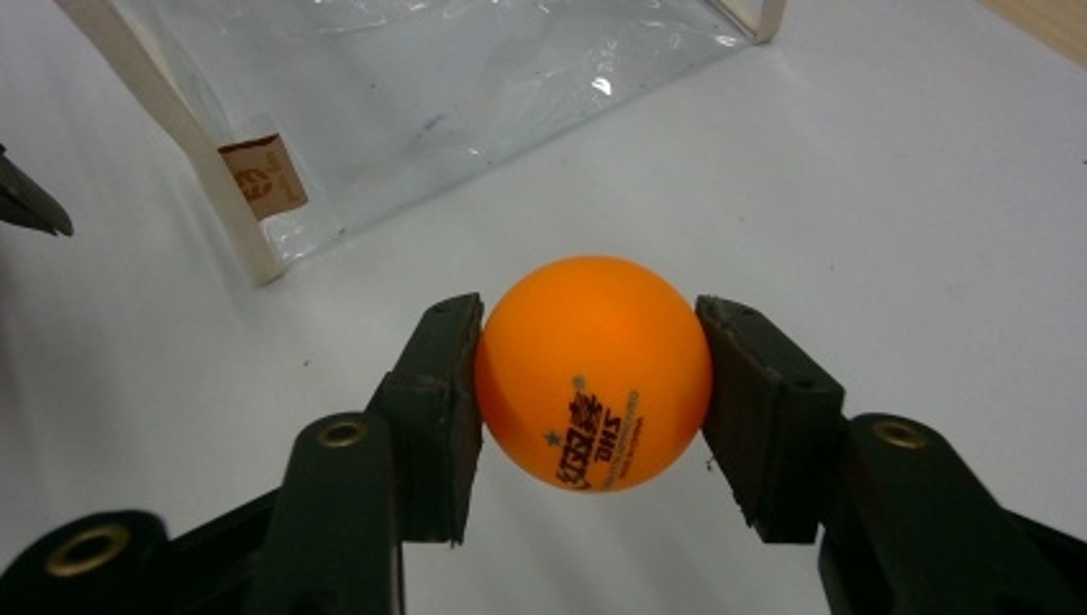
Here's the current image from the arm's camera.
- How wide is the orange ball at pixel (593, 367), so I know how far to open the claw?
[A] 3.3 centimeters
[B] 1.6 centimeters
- A
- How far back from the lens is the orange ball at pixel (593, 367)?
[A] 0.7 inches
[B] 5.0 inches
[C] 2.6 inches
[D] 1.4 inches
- C
